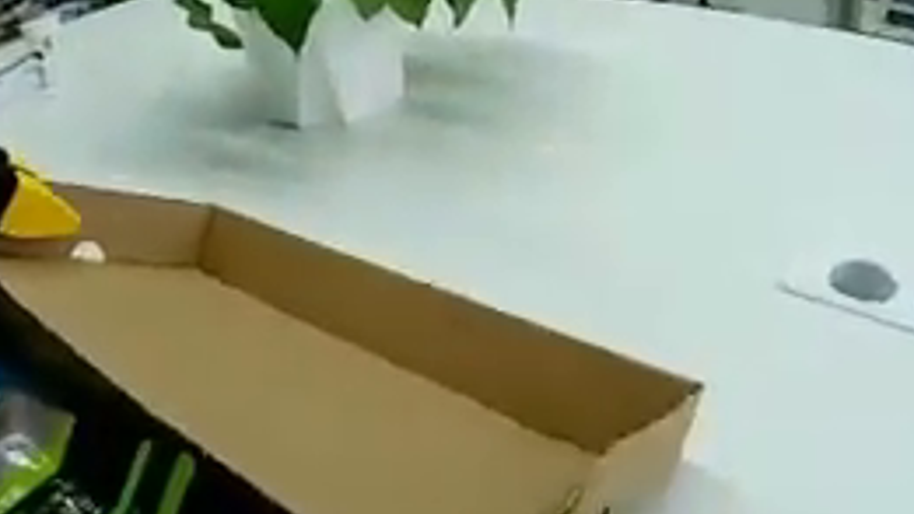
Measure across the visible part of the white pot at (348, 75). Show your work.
Real span: about 13.7 cm
Edge pixels: (255, 79), (403, 36)
Apparent span = sqrt((403 - 255)^2 + (79 - 36)^2) = 154 px
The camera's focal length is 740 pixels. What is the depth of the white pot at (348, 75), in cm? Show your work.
Depth = focal length * real span / apparent span = 740 * 13.7 / 154 = 65.8 cm
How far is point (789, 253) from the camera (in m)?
0.390
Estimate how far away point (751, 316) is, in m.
0.346
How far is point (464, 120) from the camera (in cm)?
60.9
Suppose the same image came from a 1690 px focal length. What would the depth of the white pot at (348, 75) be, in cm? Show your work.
Depth = focal length * real span / apparent span = 1690 * 13.7 / 154 = 150.3 cm
